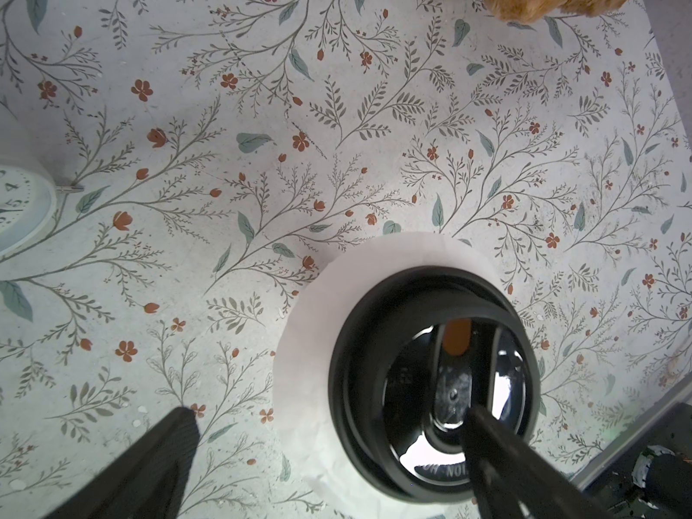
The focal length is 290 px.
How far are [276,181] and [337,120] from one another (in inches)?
3.21

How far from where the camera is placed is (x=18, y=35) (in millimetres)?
219

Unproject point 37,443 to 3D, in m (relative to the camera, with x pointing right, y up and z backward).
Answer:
(-0.255, -0.143, -0.230)

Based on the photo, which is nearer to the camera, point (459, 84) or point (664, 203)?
point (459, 84)

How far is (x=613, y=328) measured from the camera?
36.8 centimetres

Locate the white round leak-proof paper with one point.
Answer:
[305, 342]

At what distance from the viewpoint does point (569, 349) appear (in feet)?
1.155

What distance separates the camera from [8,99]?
21.8 centimetres

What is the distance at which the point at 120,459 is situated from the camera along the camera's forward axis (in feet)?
0.221

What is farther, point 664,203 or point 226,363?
point 664,203

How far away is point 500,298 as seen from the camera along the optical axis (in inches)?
4.69

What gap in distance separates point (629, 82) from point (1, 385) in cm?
70.6

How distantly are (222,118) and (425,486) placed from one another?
283mm

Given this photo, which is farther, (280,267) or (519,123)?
(519,123)

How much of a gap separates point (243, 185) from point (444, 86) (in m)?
0.228

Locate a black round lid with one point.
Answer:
(346,359)

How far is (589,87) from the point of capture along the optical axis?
0.350 meters

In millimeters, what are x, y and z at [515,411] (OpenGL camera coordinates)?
(66, -55, -115)

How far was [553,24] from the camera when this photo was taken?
1.102ft
